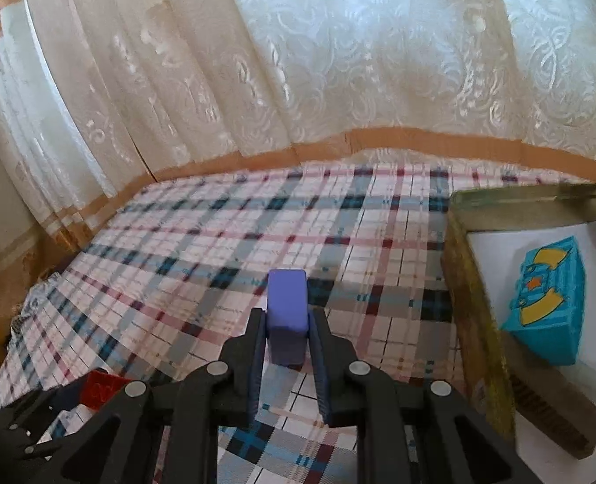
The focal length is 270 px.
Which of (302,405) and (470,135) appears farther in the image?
(470,135)

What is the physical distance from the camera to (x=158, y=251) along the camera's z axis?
28.6 cm

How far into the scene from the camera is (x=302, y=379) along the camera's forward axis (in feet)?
0.466

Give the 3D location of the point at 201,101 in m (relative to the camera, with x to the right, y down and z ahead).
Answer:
(-0.129, -0.193, 0.317)

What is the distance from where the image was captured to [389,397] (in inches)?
2.48

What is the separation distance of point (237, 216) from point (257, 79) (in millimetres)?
163

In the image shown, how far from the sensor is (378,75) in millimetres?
249

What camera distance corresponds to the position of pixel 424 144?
0.905ft

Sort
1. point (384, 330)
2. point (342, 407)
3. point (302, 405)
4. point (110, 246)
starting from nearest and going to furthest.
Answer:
point (342, 407)
point (302, 405)
point (384, 330)
point (110, 246)

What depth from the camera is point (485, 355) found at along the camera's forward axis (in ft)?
0.284

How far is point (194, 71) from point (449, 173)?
1.103 ft

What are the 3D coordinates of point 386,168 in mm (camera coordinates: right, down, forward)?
(100, -83, 287)

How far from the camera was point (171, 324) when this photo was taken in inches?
7.79

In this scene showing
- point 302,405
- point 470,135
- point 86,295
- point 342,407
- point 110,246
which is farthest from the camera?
point 110,246

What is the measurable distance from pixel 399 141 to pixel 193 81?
279mm

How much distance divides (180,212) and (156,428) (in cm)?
32.5

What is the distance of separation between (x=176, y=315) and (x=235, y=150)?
0.837ft

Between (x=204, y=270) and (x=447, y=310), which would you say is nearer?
(x=447, y=310)

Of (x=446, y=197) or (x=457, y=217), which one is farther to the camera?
(x=446, y=197)

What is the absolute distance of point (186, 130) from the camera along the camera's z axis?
1.187ft

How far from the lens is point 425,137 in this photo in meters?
0.270

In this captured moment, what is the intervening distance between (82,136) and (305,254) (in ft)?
1.672

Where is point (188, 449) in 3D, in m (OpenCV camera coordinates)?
(-0.023, 0.045, 0.043)
